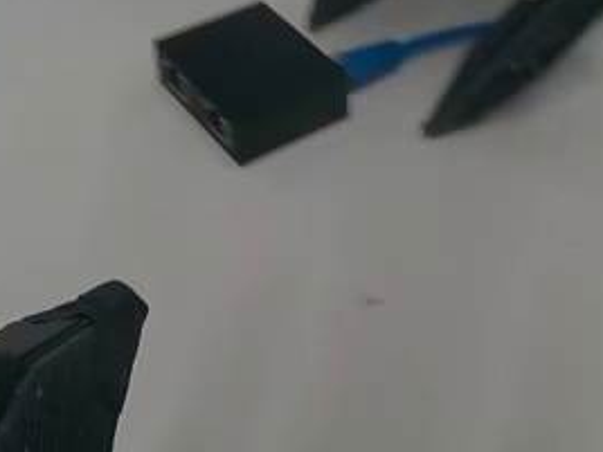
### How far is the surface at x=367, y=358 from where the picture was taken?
It's roughly 0.226 m from the lens.

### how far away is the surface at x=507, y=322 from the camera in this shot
0.233 m.

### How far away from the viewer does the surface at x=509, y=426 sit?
Looks like 0.211 m.

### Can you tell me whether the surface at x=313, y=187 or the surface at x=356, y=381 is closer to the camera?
The surface at x=356, y=381 is the nearer one.

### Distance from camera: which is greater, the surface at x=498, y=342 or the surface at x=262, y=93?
The surface at x=262, y=93 is farther.

